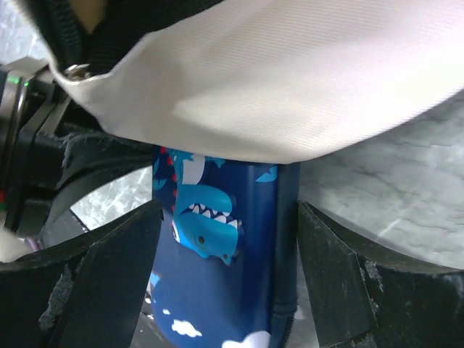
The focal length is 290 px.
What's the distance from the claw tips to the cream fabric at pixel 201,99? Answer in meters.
Approximately 0.058 meters

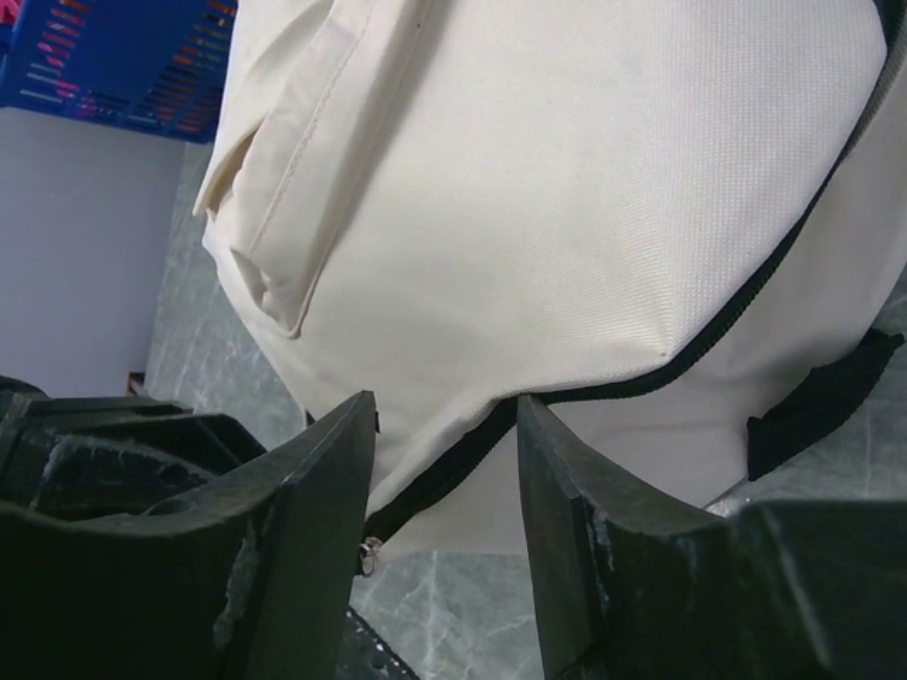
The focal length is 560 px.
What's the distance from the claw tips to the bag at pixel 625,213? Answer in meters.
Approximately 0.074 meters

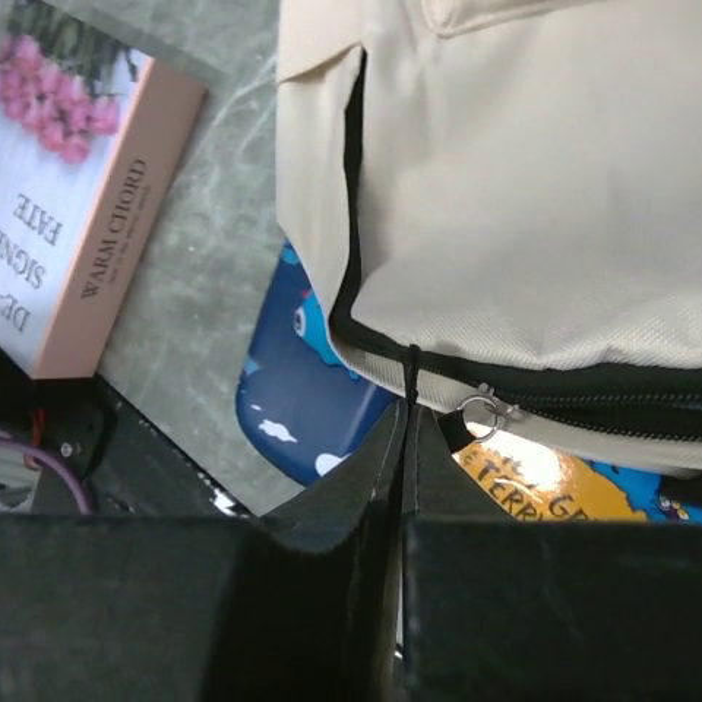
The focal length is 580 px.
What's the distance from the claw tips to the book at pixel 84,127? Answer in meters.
Approximately 0.333 meters

